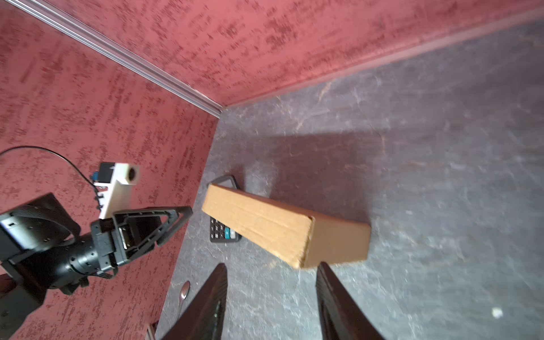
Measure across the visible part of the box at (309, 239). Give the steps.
True span ≈ 22.6 cm
Endpoints: (205, 212), (367, 255)
Span in pixels = √((367 − 205)² + (255 − 212)²) = 168 px
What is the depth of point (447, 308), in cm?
19.0
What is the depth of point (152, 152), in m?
0.61
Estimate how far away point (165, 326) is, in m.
0.55
